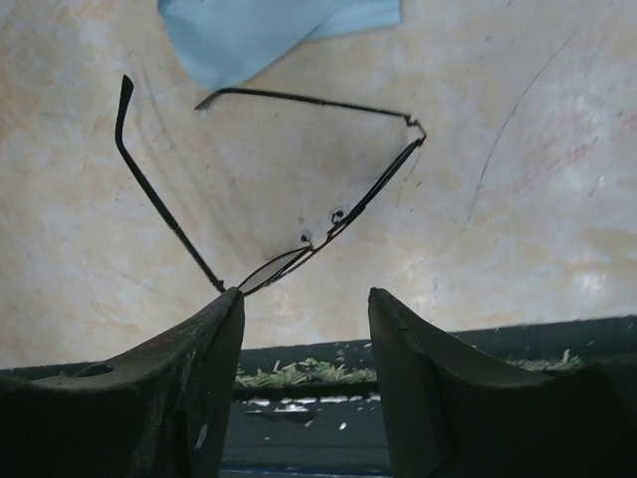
* **3D distance between the spot at pixel (431,187) and the spot at pixel (313,232):** 76 mm
* **depth reading for the spot at pixel (528,426):** 47 mm
* **the spot at pixel (207,438) depth (from camera):** 96 mm
